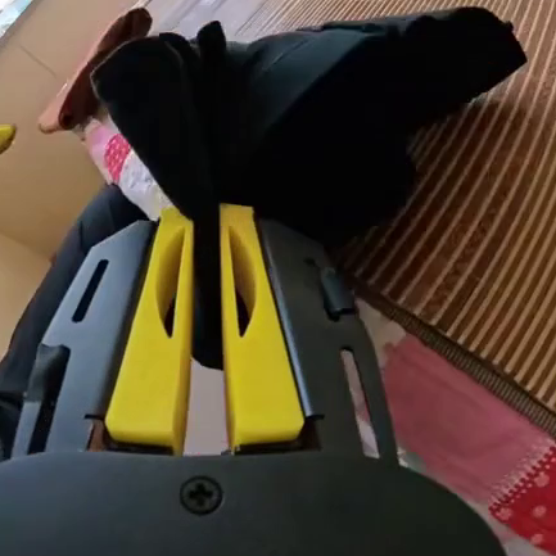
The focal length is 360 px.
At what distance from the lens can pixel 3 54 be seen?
0.950 m

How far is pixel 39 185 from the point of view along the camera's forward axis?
133.3cm

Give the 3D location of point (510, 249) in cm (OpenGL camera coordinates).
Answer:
(13.8, 1.1, -19.2)

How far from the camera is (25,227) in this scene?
1399 mm

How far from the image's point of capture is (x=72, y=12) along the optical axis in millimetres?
1015

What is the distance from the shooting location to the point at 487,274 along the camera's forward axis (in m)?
0.195

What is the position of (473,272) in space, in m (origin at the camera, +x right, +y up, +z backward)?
(0.114, 0.000, -0.199)

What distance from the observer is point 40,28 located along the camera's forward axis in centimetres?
98.1

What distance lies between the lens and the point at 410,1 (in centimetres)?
30.0

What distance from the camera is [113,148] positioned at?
1.612 feet

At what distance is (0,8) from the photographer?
0.912 meters
